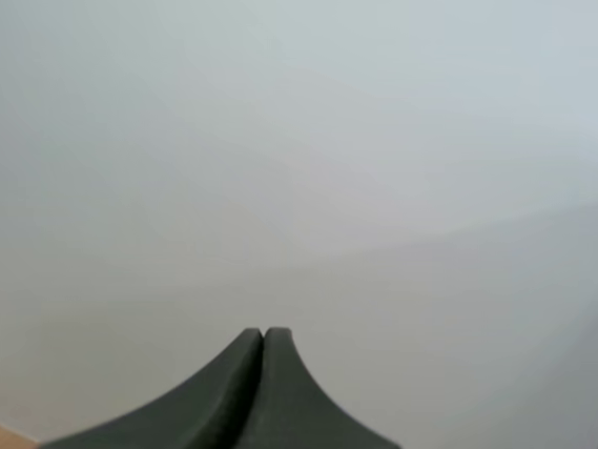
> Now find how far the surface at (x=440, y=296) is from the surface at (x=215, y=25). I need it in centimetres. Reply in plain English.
About 41.5 cm apart.
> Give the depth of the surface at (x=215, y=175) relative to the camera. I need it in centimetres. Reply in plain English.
The depth is 47.8 cm.
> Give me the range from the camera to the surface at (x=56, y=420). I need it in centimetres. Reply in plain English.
That's 46.4 cm.
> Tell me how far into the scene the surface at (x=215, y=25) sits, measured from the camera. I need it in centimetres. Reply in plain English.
The depth is 48.3 cm.
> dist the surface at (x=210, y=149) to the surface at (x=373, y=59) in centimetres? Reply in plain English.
22.0 cm
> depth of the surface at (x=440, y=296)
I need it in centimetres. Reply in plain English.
The surface at (x=440, y=296) sits about 47.9 cm away.
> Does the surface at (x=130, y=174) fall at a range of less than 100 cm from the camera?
yes
